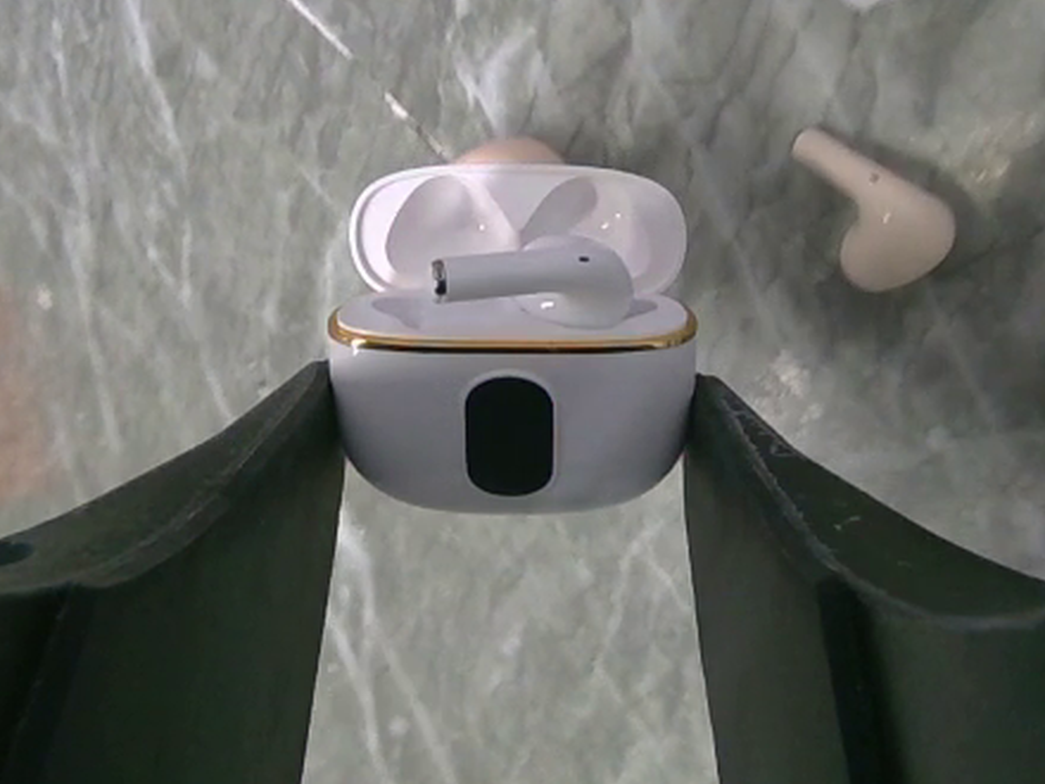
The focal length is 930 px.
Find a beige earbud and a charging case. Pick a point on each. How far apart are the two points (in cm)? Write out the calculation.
Beige earbud: pixel (901, 236), depth: about 14.2 cm
Charging case: pixel (478, 405), depth: about 12.8 cm
Difference in the image plane: about 6.8 cm
Depth difference = 14.2 - 12.8 = 1.4 cm
Straight-line distance = sqrt(difference in the image plane^2 + depth difference^2) = sqrt(6.8^2 + 1.4^2) = 6.9 cm
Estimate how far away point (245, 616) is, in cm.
9.4
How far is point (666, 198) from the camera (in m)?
0.15
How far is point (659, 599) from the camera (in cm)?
19.8
